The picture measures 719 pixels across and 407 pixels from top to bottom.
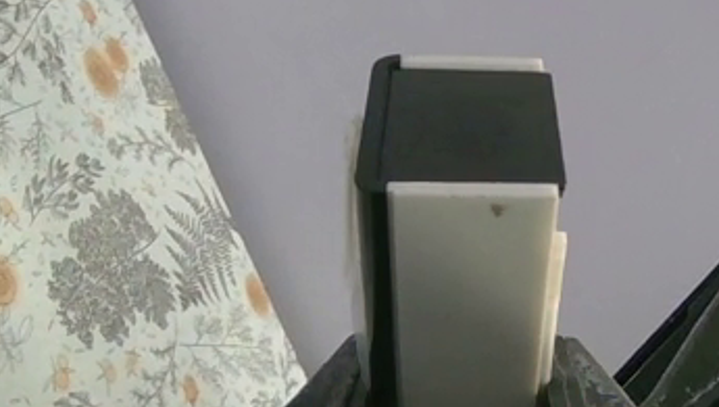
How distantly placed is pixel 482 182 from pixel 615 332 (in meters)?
0.777

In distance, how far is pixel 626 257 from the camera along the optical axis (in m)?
0.810

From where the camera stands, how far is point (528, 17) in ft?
2.571

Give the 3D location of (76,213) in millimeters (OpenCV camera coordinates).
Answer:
(-184, 8, 624)

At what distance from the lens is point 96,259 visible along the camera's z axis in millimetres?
625

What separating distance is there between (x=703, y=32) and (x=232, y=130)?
435 mm

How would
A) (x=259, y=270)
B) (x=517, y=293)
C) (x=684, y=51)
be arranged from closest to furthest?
(x=517, y=293)
(x=684, y=51)
(x=259, y=270)

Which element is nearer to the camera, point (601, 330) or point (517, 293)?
point (517, 293)

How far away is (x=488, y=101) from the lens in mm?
106

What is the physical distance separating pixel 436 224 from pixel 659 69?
2.394 feet

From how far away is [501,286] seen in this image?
101 millimetres

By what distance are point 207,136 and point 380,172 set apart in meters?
0.782

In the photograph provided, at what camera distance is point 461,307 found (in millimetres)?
103

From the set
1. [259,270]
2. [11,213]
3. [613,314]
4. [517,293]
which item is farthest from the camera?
[259,270]

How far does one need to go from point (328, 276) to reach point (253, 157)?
13.2 cm

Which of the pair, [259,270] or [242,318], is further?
[259,270]

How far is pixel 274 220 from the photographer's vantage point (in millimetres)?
869

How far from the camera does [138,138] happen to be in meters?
0.739

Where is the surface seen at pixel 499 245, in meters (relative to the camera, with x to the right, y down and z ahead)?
(0.016, 0.005, 0.097)

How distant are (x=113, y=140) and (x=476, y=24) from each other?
320 millimetres

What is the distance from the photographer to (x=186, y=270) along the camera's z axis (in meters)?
0.734

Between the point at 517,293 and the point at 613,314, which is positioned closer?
the point at 517,293

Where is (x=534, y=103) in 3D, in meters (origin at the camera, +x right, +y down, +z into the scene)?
(0.021, -0.012, 0.105)
